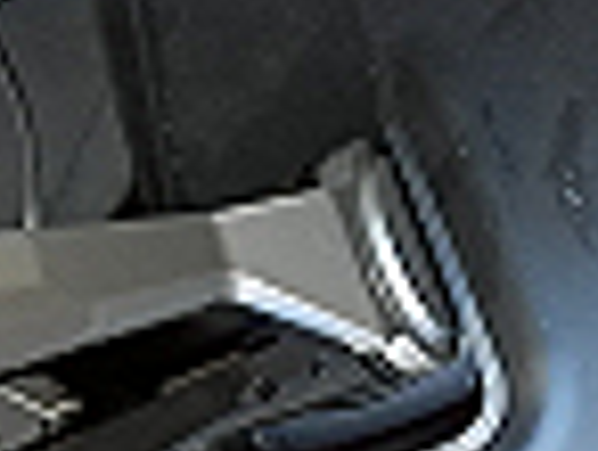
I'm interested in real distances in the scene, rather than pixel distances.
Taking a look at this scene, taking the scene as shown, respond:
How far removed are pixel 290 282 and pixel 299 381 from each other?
4.0 cm

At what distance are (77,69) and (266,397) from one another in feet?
1.165

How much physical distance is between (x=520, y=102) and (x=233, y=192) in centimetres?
20.7

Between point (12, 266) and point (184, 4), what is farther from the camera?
point (184, 4)

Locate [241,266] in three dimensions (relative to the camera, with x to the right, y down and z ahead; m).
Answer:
(-0.020, 0.015, 0.274)

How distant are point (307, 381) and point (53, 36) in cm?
37.7

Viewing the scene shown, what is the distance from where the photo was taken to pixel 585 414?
366 millimetres

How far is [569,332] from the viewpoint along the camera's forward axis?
0.371 metres

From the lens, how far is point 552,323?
1.231ft

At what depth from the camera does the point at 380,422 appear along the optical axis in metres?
0.453

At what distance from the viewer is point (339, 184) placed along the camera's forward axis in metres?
0.349

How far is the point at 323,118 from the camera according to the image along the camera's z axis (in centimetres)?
47.6

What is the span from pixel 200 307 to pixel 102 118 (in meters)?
0.309

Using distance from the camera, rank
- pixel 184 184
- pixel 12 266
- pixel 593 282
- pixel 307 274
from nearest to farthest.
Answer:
pixel 12 266 → pixel 307 274 → pixel 593 282 → pixel 184 184

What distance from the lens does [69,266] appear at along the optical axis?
8.18 inches

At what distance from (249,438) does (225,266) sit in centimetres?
25.3

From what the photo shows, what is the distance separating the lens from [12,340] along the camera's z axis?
0.187 meters

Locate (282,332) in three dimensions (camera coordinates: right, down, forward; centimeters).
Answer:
(-0.5, 4.2, 29.3)

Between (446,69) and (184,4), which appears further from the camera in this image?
(184,4)

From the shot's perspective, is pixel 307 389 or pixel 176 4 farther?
pixel 176 4

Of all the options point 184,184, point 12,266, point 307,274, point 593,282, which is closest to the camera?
point 12,266

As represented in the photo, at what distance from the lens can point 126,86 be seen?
53.9 centimetres

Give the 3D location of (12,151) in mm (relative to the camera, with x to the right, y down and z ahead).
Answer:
(-209, -56, 570)
